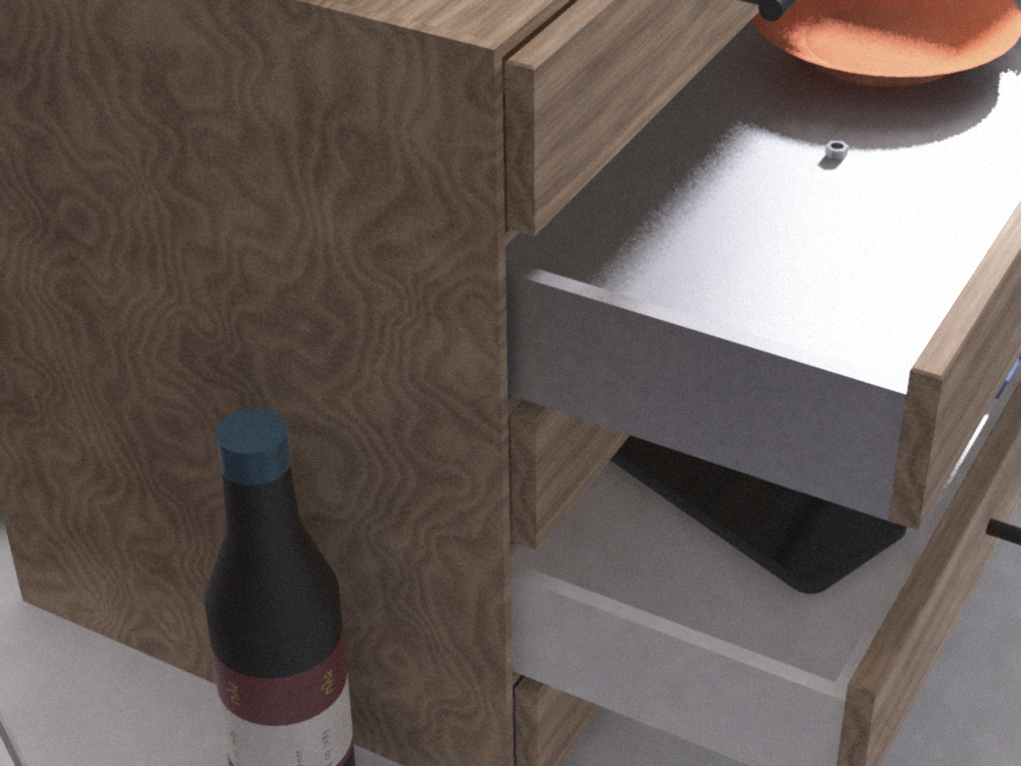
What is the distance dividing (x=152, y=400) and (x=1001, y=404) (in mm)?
412

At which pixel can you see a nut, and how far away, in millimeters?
[837, 150], 910 millimeters

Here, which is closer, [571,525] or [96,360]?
[96,360]

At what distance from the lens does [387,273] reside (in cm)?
75.5

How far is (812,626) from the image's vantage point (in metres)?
0.887

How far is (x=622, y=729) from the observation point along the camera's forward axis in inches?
37.65

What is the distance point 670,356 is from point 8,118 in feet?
1.035

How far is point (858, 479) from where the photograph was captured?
70.4cm

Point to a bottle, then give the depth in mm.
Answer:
(274, 611), 812 mm

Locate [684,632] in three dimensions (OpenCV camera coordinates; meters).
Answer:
(0.074, 0.107, 0.805)

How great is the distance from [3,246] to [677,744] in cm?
40.9

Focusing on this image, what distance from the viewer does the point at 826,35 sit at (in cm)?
100.8

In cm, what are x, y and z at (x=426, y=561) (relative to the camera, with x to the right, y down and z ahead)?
(-3.8, 8.0, 84.2)

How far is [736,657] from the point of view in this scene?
31.22 inches

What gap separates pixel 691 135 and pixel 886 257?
13.7 cm

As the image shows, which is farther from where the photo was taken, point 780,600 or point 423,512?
point 780,600

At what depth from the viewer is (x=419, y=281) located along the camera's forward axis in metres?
0.748

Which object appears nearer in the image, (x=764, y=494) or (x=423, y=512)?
(x=423, y=512)

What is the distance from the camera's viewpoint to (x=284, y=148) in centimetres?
74.5
